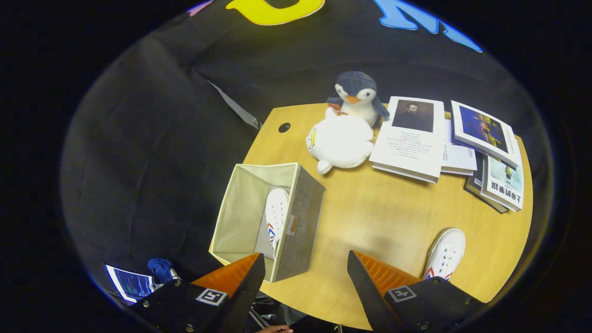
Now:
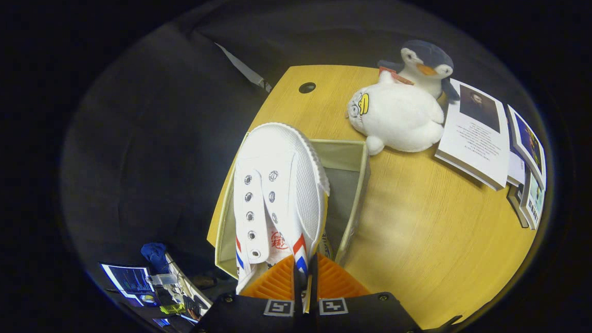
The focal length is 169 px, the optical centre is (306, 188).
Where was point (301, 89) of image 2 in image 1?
[280, 129]
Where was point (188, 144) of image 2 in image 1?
[195, 175]
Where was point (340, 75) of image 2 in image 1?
[308, 114]
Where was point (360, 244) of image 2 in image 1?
[322, 243]
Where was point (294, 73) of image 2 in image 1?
[276, 114]
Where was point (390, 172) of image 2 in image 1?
[340, 185]
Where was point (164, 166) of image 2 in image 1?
[174, 192]
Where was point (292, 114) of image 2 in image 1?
[273, 150]
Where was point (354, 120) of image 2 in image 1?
[310, 150]
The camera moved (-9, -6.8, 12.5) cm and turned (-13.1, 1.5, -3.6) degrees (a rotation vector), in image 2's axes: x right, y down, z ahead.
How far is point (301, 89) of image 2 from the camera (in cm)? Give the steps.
Match in image 1: (280, 129)
Lens distortion: too large to triangulate
Depth by eye ≈ 46.8 cm
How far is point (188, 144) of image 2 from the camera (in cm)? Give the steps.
Match in image 1: (195, 175)
Lens distortion: too large to triangulate
Depth by eye ≈ 66.4 cm
